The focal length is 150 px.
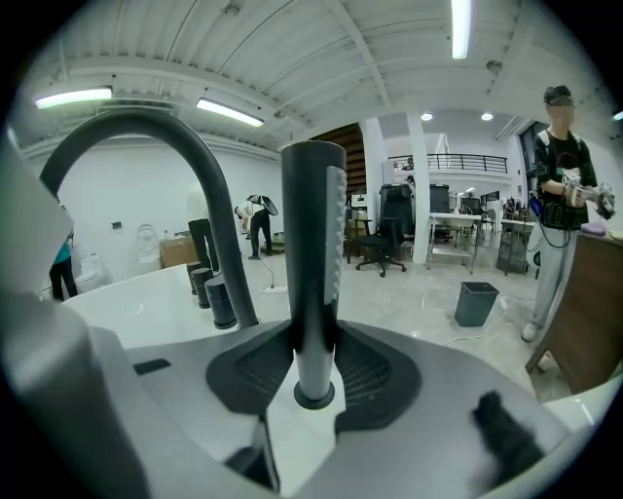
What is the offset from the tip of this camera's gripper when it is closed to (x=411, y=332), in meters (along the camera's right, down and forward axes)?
(0.669, 0.525, 0.721)

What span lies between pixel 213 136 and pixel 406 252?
4.361 metres

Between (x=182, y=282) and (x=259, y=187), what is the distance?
3888mm

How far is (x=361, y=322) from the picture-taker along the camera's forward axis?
1.019 metres

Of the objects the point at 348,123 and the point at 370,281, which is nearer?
the point at 370,281

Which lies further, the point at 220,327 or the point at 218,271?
the point at 218,271

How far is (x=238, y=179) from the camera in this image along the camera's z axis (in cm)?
321.0

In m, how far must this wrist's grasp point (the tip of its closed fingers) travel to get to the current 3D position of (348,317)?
1.139

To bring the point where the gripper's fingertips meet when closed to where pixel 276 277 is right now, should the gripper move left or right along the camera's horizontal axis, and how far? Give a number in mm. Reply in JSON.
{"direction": "left", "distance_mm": 515}

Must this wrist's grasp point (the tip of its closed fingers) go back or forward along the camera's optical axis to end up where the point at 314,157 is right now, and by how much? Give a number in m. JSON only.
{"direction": "back", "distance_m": 0.049}

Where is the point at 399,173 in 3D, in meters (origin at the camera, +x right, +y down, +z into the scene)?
(4.221, -3.750, 6.311)

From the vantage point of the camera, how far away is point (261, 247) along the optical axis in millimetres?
3555

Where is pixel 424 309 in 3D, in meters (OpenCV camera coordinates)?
(0.936, 0.516, 1.034)

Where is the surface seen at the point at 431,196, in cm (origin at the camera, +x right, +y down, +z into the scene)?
(202.9, -91.6, 209.0)

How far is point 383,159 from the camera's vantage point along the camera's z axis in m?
3.629

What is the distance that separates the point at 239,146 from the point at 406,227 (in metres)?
3.824

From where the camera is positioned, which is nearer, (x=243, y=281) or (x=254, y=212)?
(x=243, y=281)

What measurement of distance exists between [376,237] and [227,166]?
356.0 centimetres

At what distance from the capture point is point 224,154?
278.4 cm

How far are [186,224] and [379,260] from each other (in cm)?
358.4

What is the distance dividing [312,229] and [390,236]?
6.288 feet

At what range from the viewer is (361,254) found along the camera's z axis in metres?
2.698

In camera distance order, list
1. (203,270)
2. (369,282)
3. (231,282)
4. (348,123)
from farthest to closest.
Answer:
1. (348,123)
2. (369,282)
3. (203,270)
4. (231,282)

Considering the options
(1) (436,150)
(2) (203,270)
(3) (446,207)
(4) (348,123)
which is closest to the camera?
(2) (203,270)

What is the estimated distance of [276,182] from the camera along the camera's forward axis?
13.667 ft

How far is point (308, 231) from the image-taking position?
64mm

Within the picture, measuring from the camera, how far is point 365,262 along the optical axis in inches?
79.12
